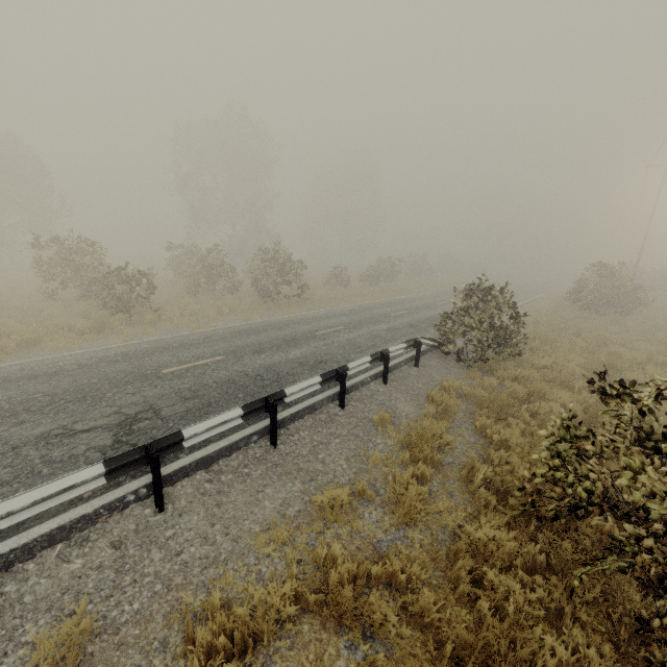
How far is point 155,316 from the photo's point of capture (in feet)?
46.4

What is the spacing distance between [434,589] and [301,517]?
178 cm

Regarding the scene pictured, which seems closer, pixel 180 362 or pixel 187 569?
pixel 187 569

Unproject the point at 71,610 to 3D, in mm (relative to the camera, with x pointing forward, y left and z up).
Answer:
(3266, 2567, -2709)

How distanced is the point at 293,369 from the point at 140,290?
9.77 metres

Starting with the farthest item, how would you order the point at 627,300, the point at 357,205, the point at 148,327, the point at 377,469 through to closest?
1. the point at 357,205
2. the point at 627,300
3. the point at 148,327
4. the point at 377,469

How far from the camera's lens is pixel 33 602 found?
331cm

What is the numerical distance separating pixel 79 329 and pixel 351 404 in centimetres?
1064

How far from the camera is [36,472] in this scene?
15.7 feet

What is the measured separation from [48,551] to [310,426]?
162 inches

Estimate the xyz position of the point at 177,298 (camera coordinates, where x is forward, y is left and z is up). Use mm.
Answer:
(18781, 8774, 1966)

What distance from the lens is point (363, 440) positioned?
21.0 ft

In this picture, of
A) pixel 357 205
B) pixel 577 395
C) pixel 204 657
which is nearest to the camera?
pixel 204 657

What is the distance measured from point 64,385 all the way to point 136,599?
5.96 m

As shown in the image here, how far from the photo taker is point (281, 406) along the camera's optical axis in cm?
720

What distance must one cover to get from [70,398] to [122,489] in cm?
343

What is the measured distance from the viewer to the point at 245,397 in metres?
7.44

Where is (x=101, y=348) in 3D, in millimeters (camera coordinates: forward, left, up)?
(10398, 7230, -471)

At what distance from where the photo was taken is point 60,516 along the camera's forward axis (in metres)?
4.14

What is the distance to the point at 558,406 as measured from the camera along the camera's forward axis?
294 inches

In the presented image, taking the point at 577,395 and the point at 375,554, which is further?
the point at 577,395

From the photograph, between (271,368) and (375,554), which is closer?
(375,554)
